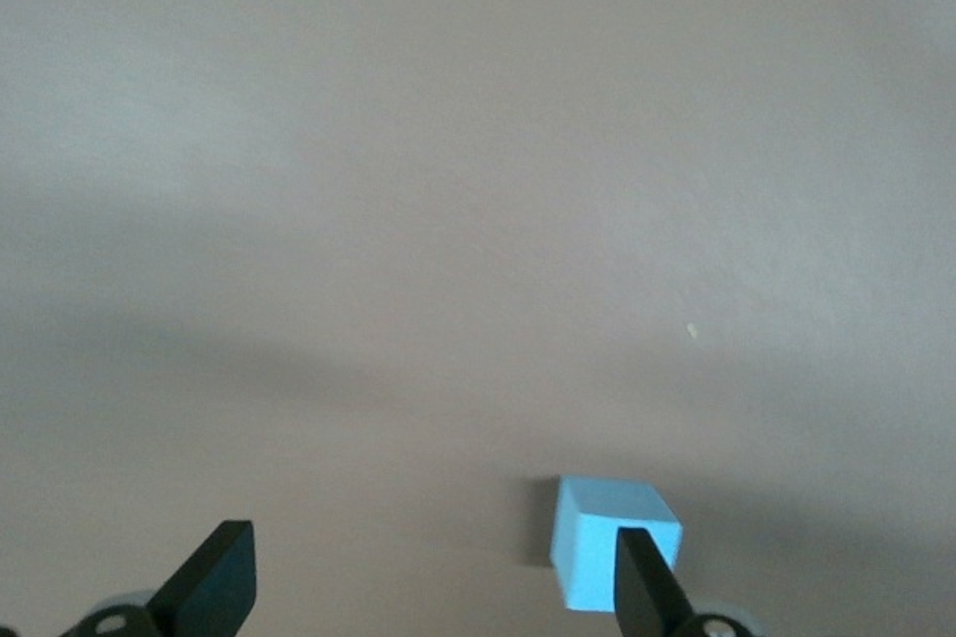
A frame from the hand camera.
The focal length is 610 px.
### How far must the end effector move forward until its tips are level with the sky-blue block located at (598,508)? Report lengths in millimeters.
188 mm.

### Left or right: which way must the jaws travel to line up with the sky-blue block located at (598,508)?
Right.

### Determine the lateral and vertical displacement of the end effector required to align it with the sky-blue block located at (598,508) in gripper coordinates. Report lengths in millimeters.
Right 82 mm; down 59 mm.

